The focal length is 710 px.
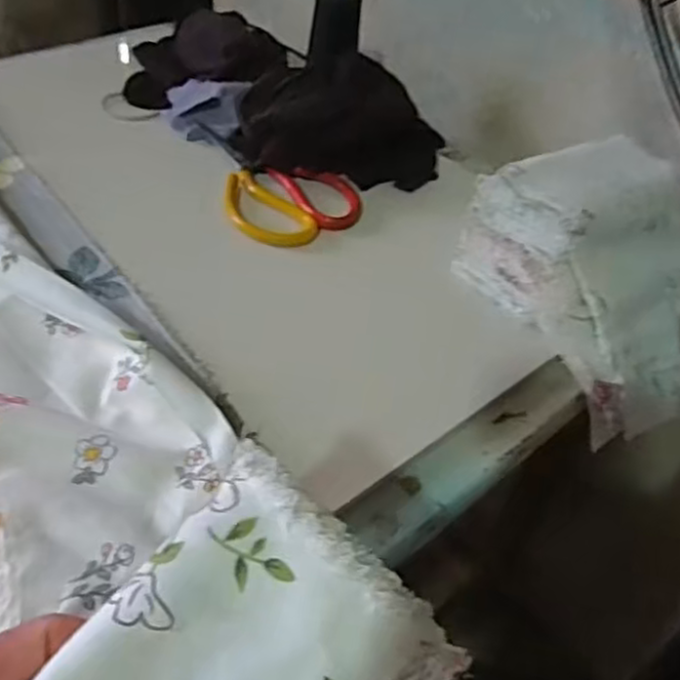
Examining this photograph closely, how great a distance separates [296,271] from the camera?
0.523 m

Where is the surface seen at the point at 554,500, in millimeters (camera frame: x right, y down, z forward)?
(242, 180, 808)

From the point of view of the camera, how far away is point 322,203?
57.5 cm

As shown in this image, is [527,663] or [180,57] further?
[527,663]

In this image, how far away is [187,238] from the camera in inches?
20.97

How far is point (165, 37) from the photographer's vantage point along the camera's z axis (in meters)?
0.720

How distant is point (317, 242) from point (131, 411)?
209 millimetres

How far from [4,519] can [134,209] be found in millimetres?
282

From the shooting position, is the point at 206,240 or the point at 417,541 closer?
the point at 417,541

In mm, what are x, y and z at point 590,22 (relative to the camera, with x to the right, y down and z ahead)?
(205, -260, 588)

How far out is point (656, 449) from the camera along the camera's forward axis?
0.704 meters

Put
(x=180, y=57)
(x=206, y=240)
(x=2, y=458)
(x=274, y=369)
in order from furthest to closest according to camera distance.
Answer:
1. (x=180, y=57)
2. (x=206, y=240)
3. (x=274, y=369)
4. (x=2, y=458)

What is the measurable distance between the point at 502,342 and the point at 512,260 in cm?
5.9

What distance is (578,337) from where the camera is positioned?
483 mm

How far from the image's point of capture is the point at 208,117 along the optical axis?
634 mm

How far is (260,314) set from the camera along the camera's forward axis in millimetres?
489

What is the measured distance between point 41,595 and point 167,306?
213mm

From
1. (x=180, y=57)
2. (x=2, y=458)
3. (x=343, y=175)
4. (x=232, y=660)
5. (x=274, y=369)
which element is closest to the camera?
(x=232, y=660)

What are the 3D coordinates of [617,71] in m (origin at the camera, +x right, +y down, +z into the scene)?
(0.225, -0.218, 0.583)

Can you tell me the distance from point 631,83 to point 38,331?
486 mm

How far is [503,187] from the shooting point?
1.607 feet

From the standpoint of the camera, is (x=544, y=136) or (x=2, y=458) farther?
(x=544, y=136)

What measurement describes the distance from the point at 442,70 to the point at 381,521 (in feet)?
1.652
